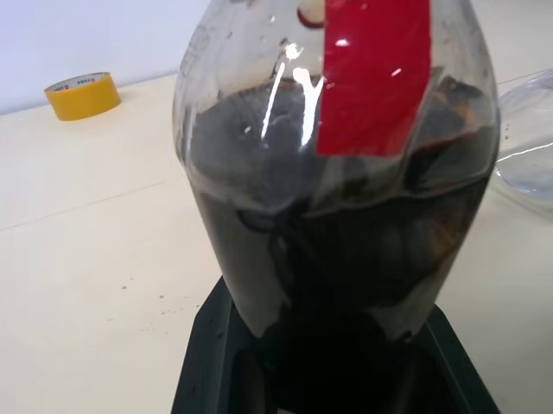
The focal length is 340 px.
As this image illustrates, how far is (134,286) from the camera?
0.183 meters

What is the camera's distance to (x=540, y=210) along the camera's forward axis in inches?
7.35

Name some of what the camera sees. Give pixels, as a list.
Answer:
- red label (371, 78)
- drink (346, 259)

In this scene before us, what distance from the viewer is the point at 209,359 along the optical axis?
0.193ft

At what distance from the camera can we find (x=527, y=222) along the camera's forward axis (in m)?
0.179

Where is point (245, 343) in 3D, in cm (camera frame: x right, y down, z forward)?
(-0.6, 2.5, 6.3)

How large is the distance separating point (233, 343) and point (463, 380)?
1.61 inches

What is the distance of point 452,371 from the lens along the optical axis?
0.060 m

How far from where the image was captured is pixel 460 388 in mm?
58

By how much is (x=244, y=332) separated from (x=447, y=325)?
42mm

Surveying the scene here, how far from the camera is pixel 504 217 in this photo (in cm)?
18.5

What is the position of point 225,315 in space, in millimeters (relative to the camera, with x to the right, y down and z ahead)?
(-10, 21, 68)

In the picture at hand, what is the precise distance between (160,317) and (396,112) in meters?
0.143

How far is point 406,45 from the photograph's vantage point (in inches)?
3.24
